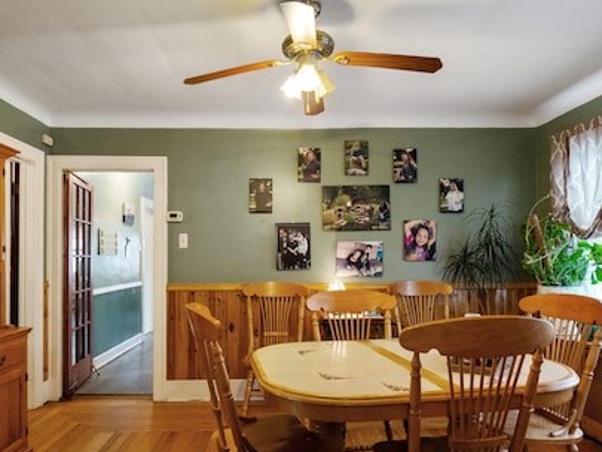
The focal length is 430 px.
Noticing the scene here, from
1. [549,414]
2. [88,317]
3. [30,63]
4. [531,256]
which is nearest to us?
[549,414]

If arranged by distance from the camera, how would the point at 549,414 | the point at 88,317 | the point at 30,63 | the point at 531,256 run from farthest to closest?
the point at 88,317 > the point at 531,256 > the point at 30,63 > the point at 549,414

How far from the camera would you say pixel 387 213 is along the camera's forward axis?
376cm

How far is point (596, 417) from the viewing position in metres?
2.77

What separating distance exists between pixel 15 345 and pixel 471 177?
3573mm

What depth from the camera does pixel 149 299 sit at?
22.8ft

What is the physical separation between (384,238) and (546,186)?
56.0 inches

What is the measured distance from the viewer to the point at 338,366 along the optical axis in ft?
5.94

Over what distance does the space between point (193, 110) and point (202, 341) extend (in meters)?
2.51

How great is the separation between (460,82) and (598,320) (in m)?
1.85

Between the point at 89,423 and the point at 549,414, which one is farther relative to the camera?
the point at 89,423

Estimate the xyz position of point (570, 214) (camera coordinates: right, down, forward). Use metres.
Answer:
(1.93, -0.07, 3.18)

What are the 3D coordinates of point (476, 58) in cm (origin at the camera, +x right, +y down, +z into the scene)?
(108, -103, 275)

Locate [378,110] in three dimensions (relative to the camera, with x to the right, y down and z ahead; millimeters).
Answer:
(639, -954, 3679)

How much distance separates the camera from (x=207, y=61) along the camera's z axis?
269 centimetres

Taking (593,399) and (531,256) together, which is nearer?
(593,399)

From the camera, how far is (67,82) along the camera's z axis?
301 cm

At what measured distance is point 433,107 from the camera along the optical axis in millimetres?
3629

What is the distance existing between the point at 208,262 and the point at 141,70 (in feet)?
5.23

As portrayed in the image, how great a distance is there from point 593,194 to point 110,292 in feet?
15.9

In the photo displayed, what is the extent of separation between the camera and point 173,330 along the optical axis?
3.61 meters

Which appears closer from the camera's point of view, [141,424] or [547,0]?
[547,0]

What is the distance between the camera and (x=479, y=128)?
153 inches
